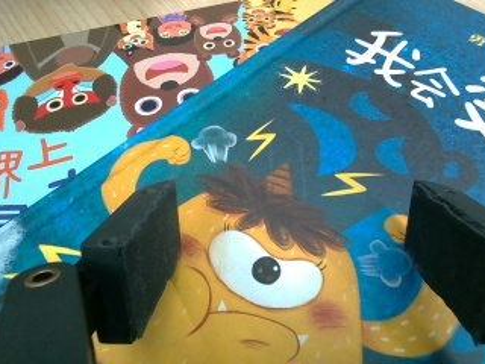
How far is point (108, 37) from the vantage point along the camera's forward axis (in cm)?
17.4

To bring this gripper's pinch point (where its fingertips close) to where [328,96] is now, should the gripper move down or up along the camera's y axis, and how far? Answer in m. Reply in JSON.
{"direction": "up", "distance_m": 0.042}

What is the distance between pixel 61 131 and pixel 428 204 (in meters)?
0.141

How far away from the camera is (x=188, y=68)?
0.158 metres

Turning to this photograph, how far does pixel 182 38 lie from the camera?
6.70 inches

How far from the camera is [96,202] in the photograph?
0.116 metres

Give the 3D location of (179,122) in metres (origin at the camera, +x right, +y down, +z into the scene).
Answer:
(-0.024, -0.024, 0.132)

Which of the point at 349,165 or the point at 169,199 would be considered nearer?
the point at 169,199

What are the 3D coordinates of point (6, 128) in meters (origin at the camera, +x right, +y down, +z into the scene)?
(-0.099, -0.023, 0.146)

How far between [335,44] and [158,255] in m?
0.125

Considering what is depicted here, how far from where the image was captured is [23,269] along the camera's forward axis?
10.5cm

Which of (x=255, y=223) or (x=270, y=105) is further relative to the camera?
(x=270, y=105)

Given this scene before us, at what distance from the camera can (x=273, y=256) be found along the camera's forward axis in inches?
4.00

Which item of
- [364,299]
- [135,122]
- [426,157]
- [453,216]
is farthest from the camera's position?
[135,122]

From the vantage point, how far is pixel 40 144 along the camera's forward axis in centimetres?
14.1

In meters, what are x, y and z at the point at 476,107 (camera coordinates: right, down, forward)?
(0.095, -0.030, 0.126)

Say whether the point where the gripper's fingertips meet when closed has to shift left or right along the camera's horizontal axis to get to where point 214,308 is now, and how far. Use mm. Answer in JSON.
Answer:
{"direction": "left", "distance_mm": 25}

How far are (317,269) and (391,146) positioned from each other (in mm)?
56

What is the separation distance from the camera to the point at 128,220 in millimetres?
70

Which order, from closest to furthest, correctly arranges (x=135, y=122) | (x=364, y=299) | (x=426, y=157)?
(x=364, y=299)
(x=426, y=157)
(x=135, y=122)

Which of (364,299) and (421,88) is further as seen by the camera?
(421,88)

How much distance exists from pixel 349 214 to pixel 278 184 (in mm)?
26

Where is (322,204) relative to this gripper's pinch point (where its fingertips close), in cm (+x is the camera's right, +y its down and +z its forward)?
(1.0, 0.1, -0.2)

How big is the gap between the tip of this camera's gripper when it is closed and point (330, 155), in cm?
2.4

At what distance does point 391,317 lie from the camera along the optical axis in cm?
9.0

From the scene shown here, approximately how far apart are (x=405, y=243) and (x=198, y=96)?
9.6 cm

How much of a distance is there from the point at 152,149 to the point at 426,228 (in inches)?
3.76
